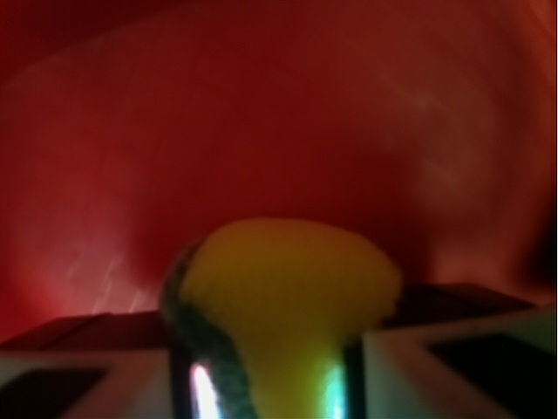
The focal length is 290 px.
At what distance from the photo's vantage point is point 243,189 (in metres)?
0.065
